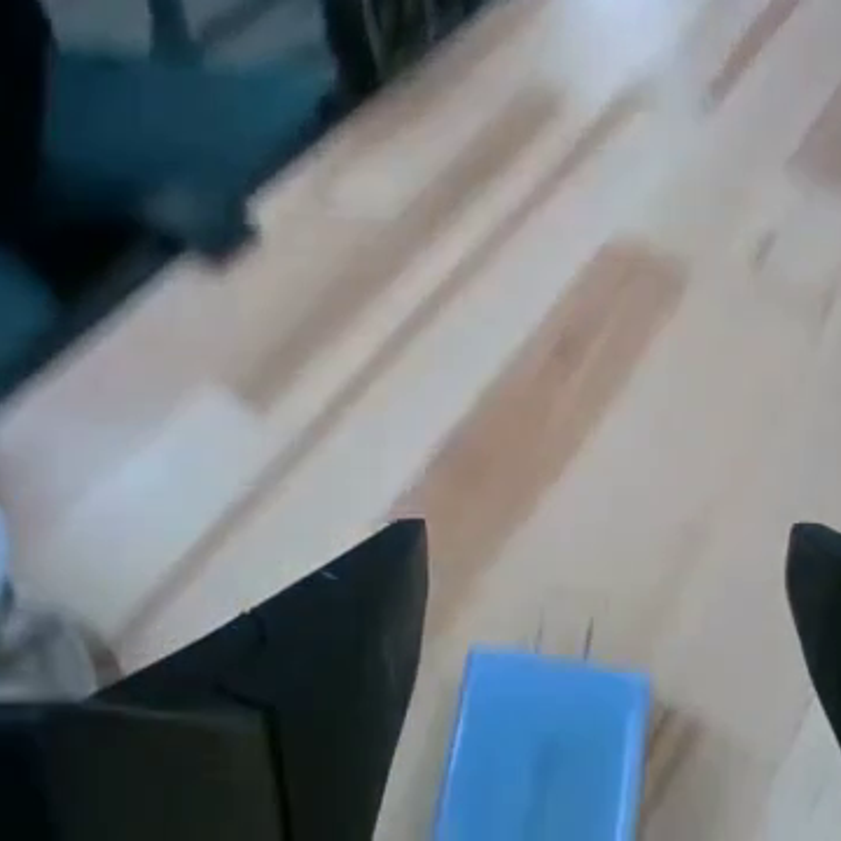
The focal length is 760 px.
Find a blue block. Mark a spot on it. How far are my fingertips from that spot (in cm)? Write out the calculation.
Where the fingertips would meet: pixel (611, 552), depth ≈ 10.9 cm
Blue block: pixel (536, 741), depth ≈ 17.4 cm
Forward = object depth − fingertip depth = 17.4 − 10.9 = 6.5 cm
Right of the fingertips ≈ -1.1 cm
Down from the fingertips ≈ 5.5 cm
Total distance = √(forward² + right² + down²) = √(6.5² + (-1.1)² + 5.5²) = 8.6 cm
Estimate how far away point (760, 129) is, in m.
0.344
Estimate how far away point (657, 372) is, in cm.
26.8
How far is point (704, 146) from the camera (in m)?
0.338
